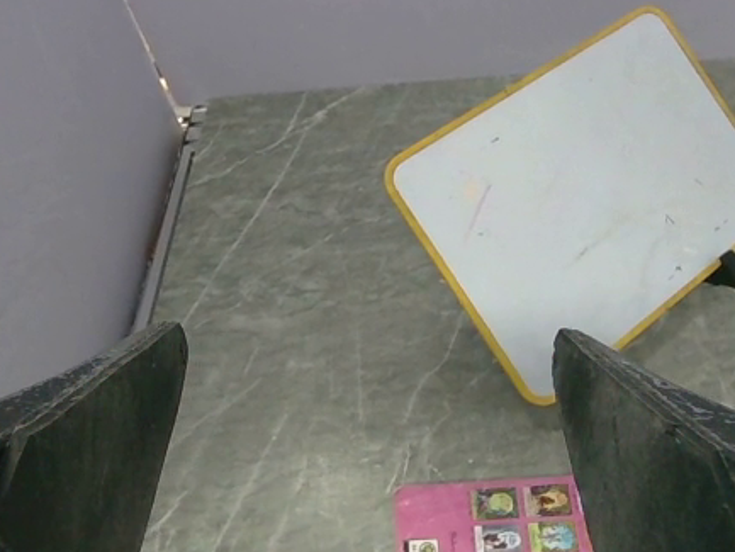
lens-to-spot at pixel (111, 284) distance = 60.2 cm
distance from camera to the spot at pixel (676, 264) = 52.0 cm
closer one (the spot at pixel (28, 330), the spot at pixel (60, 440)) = the spot at pixel (60, 440)
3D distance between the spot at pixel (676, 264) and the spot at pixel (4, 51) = 52.8 cm
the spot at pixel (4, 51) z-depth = 46.9 cm
